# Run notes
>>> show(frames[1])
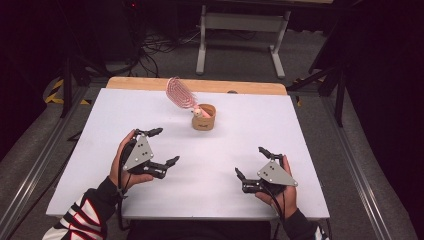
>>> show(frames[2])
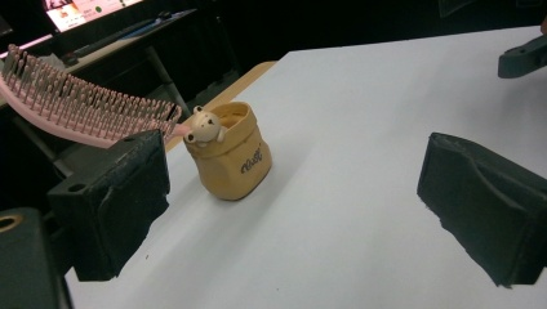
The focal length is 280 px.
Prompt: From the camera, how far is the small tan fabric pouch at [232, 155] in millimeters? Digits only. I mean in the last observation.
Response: 274

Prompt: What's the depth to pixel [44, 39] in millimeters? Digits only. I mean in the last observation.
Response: 1288

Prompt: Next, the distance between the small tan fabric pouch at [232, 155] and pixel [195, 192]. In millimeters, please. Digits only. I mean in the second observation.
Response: 96

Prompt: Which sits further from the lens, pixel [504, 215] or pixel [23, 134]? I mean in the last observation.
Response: pixel [23, 134]

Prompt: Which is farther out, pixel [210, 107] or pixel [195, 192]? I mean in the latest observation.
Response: pixel [210, 107]

